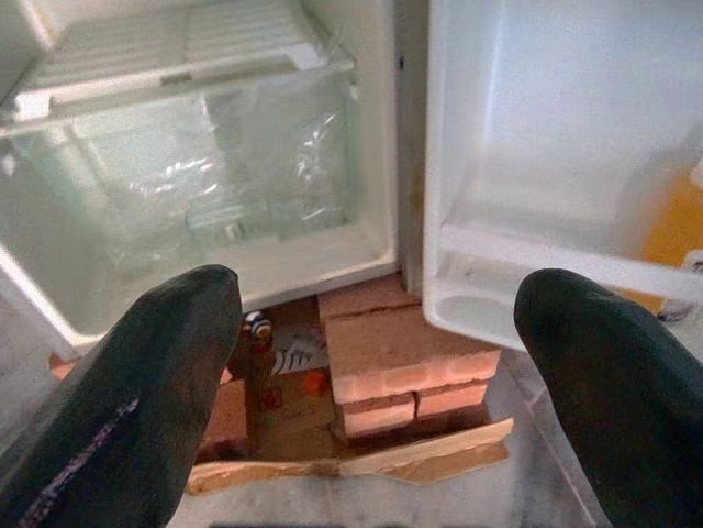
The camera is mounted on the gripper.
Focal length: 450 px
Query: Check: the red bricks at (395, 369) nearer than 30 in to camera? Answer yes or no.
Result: yes
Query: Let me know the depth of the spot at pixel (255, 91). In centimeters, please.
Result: It's 47.6 cm away.
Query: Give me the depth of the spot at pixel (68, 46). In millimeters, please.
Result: Roughly 529 mm from the viewpoint.
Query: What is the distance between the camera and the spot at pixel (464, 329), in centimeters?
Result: Roughly 43.2 cm from the viewpoint.
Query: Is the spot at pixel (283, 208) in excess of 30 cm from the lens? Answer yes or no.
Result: yes
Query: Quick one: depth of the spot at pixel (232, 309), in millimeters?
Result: Looks like 97 mm.
